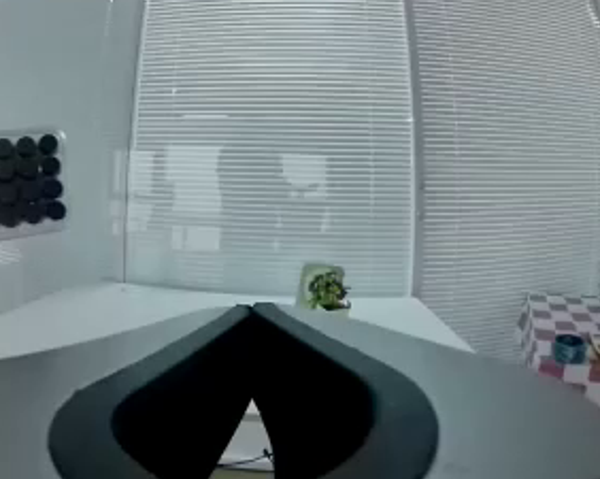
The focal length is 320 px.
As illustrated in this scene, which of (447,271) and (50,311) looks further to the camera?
(447,271)

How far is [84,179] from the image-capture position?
1.053m

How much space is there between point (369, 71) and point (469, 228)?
68.2 centimetres

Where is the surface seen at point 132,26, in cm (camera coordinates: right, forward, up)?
(-64.8, 94.5, 78.7)

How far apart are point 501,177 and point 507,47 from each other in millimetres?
523

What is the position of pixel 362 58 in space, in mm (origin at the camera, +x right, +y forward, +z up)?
(241, 1017, 629)

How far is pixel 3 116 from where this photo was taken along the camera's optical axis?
0.985 m

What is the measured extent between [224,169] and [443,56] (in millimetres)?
919

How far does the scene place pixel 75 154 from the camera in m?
1.032

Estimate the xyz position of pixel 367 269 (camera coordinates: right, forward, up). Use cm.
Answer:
(23.3, 116.1, -10.8)

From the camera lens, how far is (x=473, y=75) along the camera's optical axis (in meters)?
1.044

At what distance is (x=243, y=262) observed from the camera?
113.6 cm

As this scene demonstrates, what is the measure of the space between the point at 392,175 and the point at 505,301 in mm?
684

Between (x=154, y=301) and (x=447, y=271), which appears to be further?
(x=447, y=271)

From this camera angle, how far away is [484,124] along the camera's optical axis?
1.081 meters

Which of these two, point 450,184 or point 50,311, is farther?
point 450,184

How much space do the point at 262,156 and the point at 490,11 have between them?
110.2cm

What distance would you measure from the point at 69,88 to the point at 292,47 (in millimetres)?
912

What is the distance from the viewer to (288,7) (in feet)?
3.165

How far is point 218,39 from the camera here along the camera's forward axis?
97.8 centimetres

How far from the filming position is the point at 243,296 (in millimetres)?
1137
